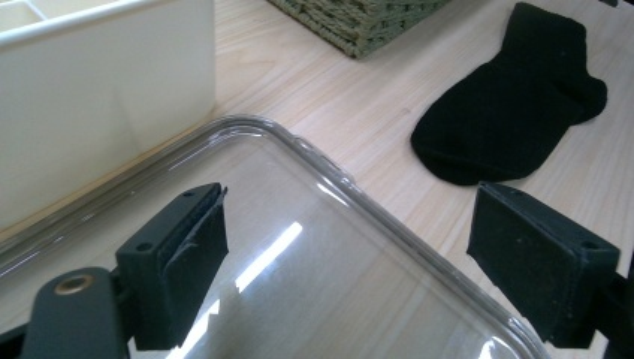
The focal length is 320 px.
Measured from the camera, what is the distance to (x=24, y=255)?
126mm

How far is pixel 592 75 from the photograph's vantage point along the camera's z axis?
28.1 centimetres

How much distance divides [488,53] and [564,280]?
10.29 inches

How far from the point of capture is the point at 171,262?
0.066 metres

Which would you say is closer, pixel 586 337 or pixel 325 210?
pixel 586 337

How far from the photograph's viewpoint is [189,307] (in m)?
0.074

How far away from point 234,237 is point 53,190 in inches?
2.92

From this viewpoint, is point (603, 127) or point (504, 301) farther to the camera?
point (603, 127)

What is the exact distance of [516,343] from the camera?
140 mm

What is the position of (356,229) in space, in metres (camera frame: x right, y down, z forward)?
(0.020, 0.025, 0.158)

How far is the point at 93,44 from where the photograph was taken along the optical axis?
0.334 ft

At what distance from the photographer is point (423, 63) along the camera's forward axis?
245 millimetres

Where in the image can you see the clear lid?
[359,225]

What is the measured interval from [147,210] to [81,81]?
0.060m

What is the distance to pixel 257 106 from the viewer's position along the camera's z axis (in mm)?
192

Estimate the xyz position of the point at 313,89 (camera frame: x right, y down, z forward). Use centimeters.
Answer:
(-0.2, -5.8, 20.8)

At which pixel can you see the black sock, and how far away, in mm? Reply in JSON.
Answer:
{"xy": [516, 105], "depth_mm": 227}

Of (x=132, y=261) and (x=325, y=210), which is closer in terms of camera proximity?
(x=132, y=261)

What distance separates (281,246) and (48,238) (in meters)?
0.095
